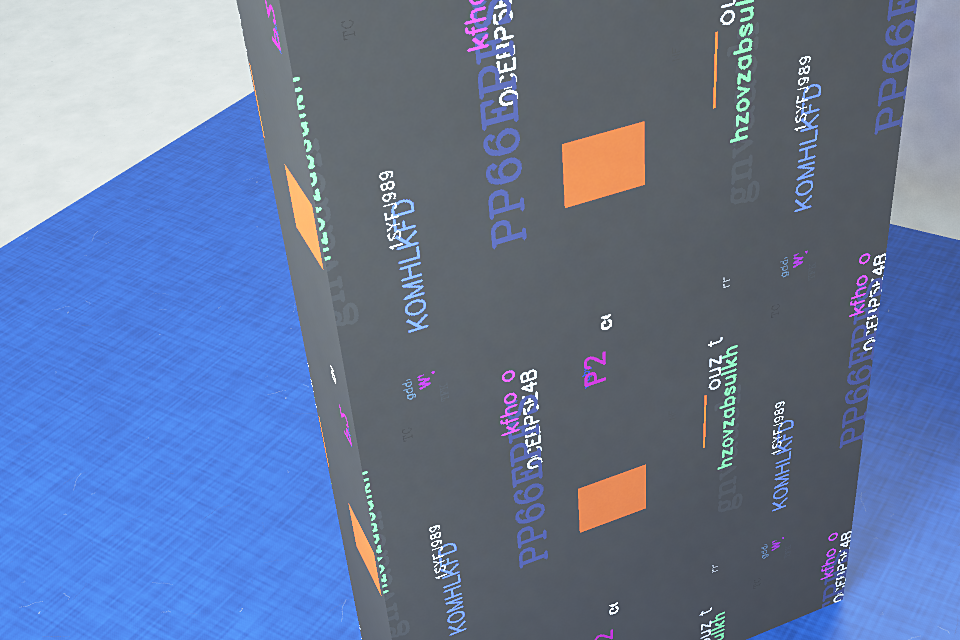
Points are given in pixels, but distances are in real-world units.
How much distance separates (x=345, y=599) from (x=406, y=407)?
0.190 meters

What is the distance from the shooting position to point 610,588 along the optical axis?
1.489ft

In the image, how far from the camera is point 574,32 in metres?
0.331

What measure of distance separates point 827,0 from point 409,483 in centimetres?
18.2

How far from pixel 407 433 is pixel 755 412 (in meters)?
0.127

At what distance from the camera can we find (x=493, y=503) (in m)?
0.408

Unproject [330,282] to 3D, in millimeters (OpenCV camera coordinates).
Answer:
(-39, -10, 341)

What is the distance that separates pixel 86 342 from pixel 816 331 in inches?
16.68

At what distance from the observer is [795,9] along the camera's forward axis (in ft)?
1.163

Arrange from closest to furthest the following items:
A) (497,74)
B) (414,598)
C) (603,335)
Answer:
(497,74) → (603,335) → (414,598)

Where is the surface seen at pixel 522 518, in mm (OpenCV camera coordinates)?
(14, 64, 417)

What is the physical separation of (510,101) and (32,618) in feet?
1.107

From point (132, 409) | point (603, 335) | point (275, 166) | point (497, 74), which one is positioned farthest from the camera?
point (132, 409)

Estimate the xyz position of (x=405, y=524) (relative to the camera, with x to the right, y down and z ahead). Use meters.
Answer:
(-0.023, 0.062, 0.398)

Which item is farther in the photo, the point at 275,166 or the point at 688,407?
the point at 688,407

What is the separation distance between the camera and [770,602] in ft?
1.630

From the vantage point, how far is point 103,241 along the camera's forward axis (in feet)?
2.578

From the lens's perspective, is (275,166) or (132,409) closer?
(275,166)

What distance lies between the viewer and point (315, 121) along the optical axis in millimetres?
315

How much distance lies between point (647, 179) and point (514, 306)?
52mm

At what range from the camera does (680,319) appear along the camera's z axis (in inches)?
15.70

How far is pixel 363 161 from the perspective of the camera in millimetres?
326

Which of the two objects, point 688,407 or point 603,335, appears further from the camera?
point 688,407
